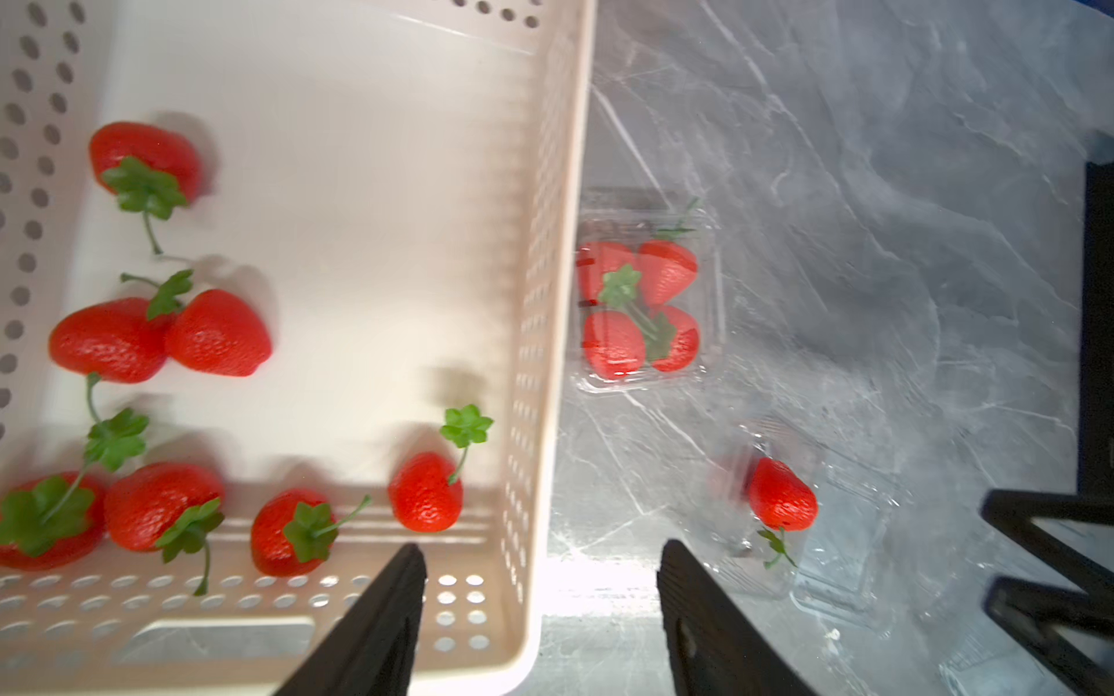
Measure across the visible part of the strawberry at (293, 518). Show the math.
Actual size: about 3.7 cm
Opposite edges: (269, 500), (330, 545)
Size in the image = sqrt((330 - 269)^2 + (545 - 500)^2) = 76 px
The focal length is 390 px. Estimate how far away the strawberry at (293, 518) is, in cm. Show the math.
Depth = focal length * actual size / size in the image = 390 * 3.7 / 76 = 19.0 cm
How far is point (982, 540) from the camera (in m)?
0.331
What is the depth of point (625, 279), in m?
0.240
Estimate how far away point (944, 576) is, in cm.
31.9
